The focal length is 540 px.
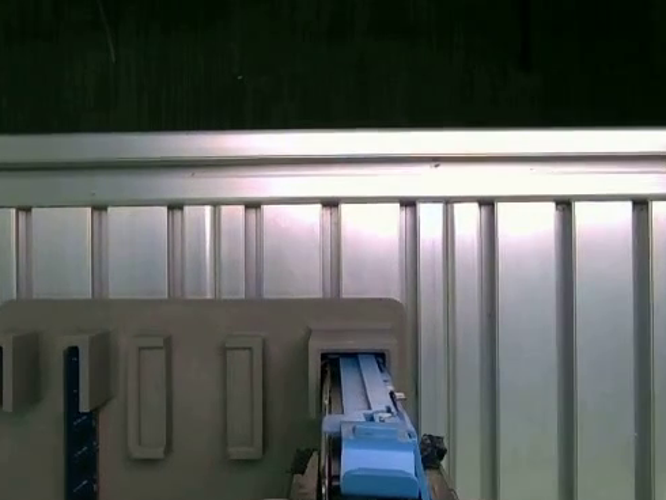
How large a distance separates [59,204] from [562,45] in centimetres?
107.5

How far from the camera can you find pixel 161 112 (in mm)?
1085

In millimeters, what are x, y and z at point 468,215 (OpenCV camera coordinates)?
(69, -18, 274)

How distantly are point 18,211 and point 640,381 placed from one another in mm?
332

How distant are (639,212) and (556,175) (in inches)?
1.87

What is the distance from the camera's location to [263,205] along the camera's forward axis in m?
0.275

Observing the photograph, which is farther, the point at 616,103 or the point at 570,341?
the point at 616,103

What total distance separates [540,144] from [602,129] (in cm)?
3.4

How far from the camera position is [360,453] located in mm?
129

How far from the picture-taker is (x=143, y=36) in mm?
1084

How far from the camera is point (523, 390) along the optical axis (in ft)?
0.899

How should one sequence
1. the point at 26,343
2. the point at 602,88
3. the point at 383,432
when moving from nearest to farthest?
the point at 383,432, the point at 26,343, the point at 602,88

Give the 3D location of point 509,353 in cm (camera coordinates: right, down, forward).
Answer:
(9.0, 5.3, 27.4)

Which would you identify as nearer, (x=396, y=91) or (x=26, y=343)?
(x=26, y=343)

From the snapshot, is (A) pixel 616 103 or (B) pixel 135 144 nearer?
(B) pixel 135 144

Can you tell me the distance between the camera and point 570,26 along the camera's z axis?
107.4 cm

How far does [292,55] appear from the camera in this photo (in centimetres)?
107.9

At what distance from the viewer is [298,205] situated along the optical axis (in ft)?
0.901

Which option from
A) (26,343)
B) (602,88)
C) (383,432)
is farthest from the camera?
(602,88)

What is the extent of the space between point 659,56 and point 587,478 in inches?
43.02

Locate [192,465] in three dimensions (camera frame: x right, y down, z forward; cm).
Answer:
(-6.9, 10.6, 26.5)

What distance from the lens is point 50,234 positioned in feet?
0.902

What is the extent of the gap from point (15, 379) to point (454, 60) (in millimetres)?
1016
